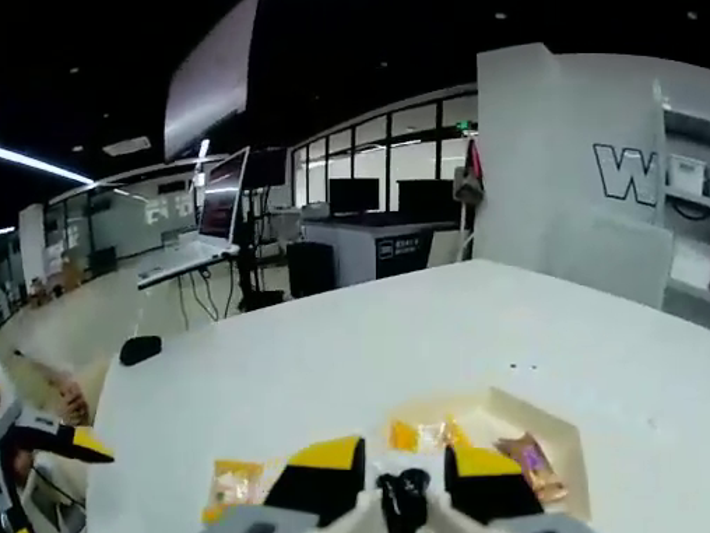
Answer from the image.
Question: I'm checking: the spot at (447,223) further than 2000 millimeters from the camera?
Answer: yes

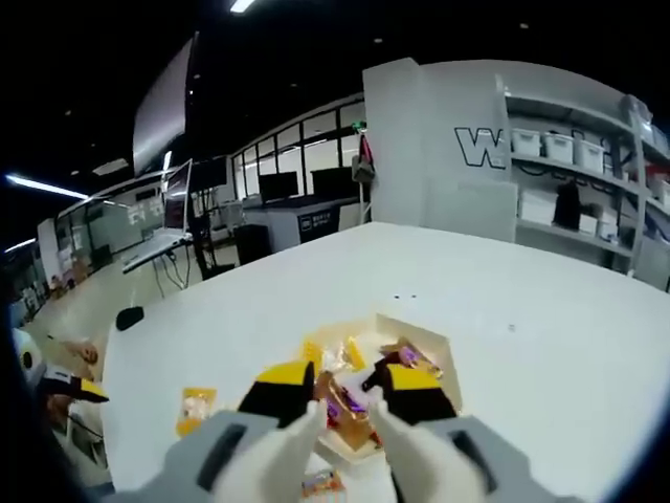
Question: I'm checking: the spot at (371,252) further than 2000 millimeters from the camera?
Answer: no

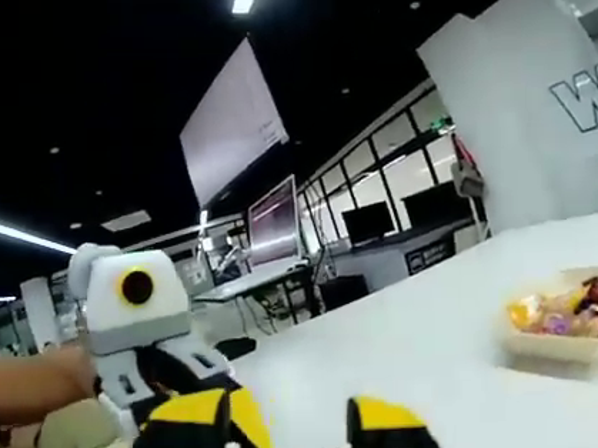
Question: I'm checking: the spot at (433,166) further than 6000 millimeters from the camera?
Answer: no

